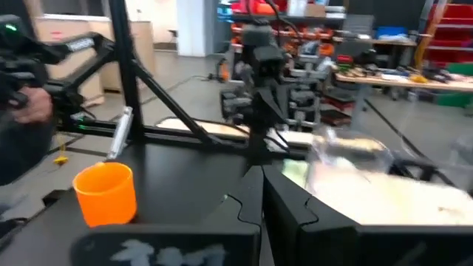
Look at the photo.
Input: Up or down relative to the camera picture to get the arm pointing at the orange handled mug at pixel [102, 184]? Use a full sentence.
Output: For the fingers to point right at the orange handled mug at pixel [102, 184], the wrist-cam view says move down.
Input: How much more forward travel do the fingers need to be level with the orange handled mug at pixel [102, 184]? Report lengths in inches. Use a full sentence.
Output: Projected onto the approach axis, the distance from the fingertips to the orange handled mug at pixel [102, 184] comes to 10.8 inches.
Input: Need the left-right offset of the orange handled mug at pixel [102, 184] wrt the fingertips. Report lengths in inches. Use a full sentence.
Output: I need to move sideways to line up with the orange handled mug at pixel [102, 184], and the move is 10.1 inches left.
